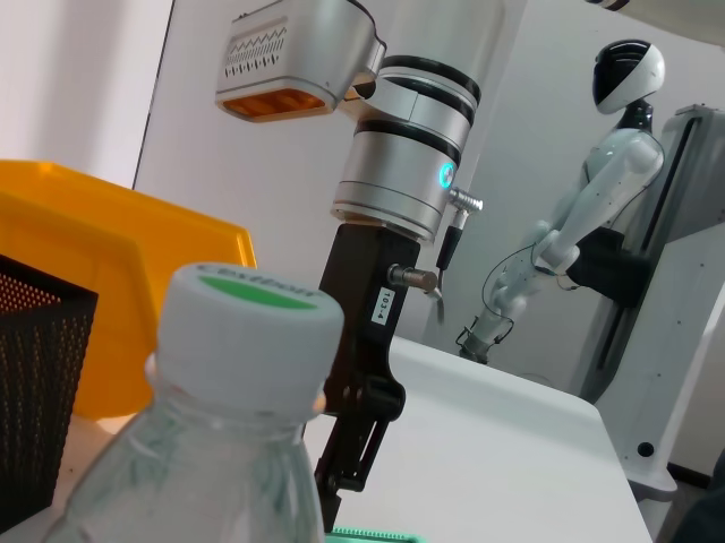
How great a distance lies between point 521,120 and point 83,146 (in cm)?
199.7

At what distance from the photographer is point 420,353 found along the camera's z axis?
29.81 inches

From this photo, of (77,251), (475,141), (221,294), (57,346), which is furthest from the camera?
(475,141)

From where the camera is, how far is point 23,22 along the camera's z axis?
59.3cm

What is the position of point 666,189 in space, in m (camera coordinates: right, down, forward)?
(0.842, -0.231, 1.884)

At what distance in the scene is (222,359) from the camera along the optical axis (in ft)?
0.368

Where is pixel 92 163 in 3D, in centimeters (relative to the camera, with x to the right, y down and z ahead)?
(-28.8, -12.2, 76.3)

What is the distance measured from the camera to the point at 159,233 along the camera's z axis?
0.526 metres

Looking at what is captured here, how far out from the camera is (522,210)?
8.280 feet

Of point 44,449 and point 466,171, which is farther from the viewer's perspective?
point 466,171

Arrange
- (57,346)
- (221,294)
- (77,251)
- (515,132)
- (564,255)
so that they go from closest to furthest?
(221,294)
(57,346)
(77,251)
(564,255)
(515,132)

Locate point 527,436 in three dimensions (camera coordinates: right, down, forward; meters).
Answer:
(0.150, 0.141, 0.603)

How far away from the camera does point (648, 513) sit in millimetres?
1916

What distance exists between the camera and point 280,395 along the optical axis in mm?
115

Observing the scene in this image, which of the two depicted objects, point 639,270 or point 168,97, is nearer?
point 168,97

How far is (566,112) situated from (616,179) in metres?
0.753

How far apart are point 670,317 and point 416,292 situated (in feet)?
4.210

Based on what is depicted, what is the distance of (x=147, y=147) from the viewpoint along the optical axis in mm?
850

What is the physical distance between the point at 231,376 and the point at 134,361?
30.6cm

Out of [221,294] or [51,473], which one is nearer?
[221,294]

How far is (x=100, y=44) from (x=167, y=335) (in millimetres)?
678

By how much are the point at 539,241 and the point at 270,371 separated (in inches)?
74.00

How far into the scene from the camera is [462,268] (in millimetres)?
2594
